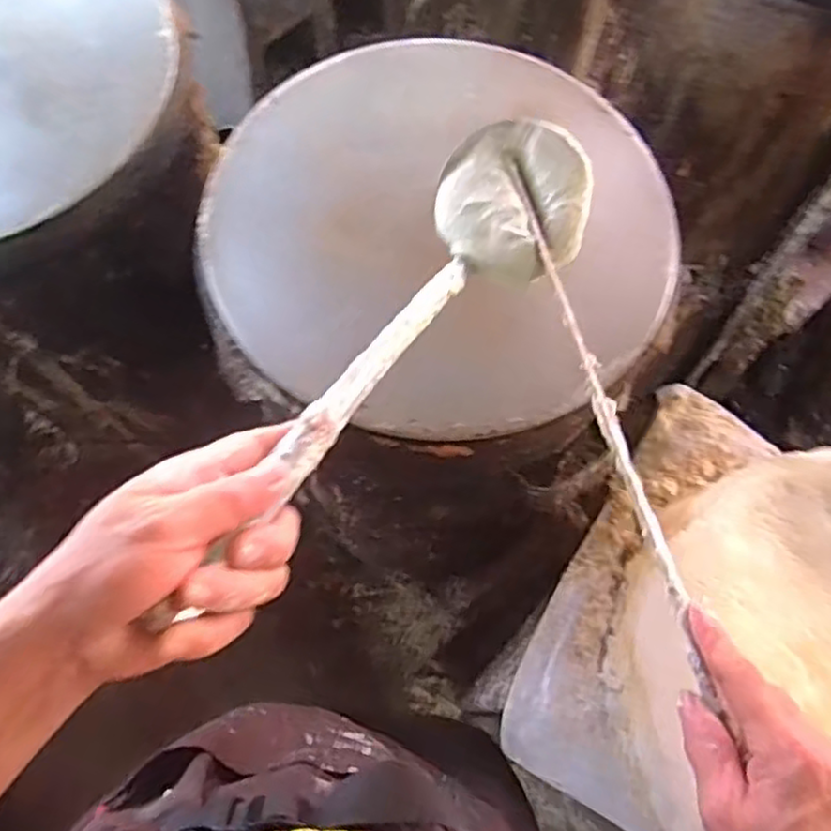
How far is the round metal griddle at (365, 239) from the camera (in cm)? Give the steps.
Endpoints: (195, 248), (681, 248)
True span ≈ 39.4 cm
Apparent span = 681 - 195 = 486 px
Focal length ≈ 700 px
Distance = focal length · true span / apparent span = 700 · 39.4 / 486 = 56.7 cm
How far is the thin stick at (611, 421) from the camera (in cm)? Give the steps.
Endpoints: (510, 154), (723, 724)
True span ≈ 34.4 cm
Apparent span = √((723 - 510)² + (724 - 154)²) = 608 px
Distance = focal length · true span / apparent span = 700 · 34.4 / 608 = 39.6 cm
